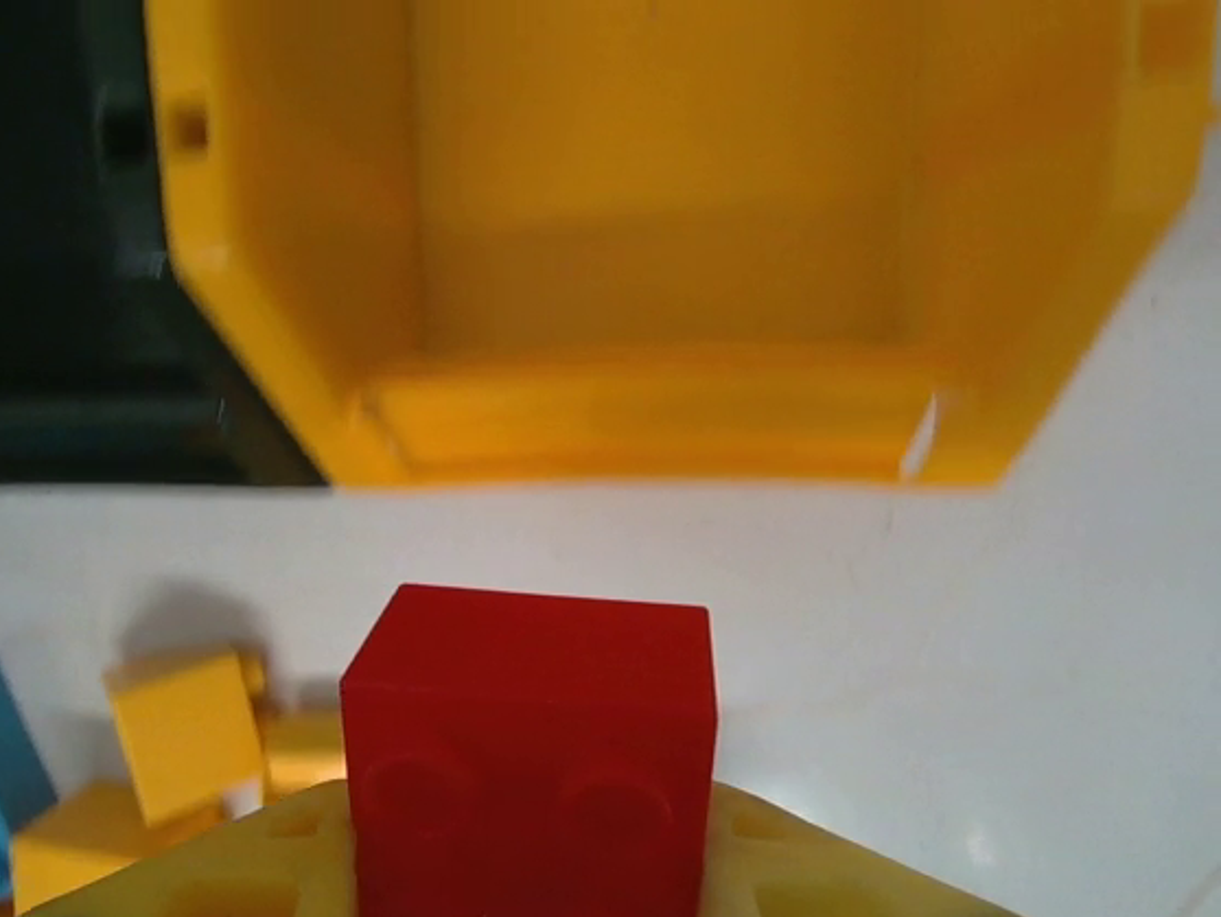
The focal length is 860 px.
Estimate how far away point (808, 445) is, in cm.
14.5
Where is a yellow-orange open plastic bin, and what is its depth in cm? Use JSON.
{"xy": [653, 416], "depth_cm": 14.4}
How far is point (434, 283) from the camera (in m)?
0.184
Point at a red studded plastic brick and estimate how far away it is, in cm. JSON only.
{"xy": [528, 745], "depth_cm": 6.9}
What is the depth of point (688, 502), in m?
0.187
